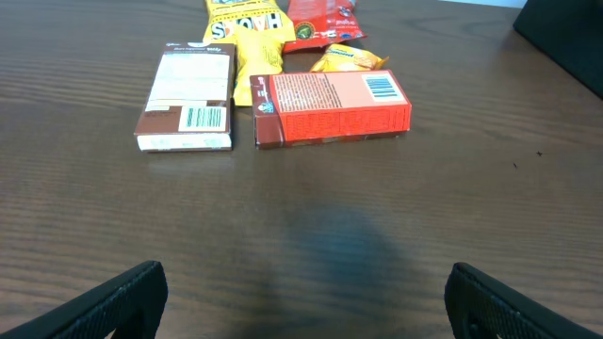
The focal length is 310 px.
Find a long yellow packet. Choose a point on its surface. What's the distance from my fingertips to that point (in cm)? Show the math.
Where the fingertips would meet: pixel (300, 278), depth ≈ 9.5 cm
Long yellow packet: pixel (256, 14), depth ≈ 38.1 cm
Forward = object depth - fingertip depth = 38.1 - 9.5 = 28.6 cm
Right of the fingertips ≈ -5.8 cm
Down from the fingertips ≈ -22.8 cm
Straight-line distance = √(forward² + right² + down²) = √(28.6² + (-5.8)² + (-22.8)²) = 37.0 cm
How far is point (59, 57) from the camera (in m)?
0.345
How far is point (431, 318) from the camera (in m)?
0.201
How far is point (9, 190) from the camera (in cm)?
23.5
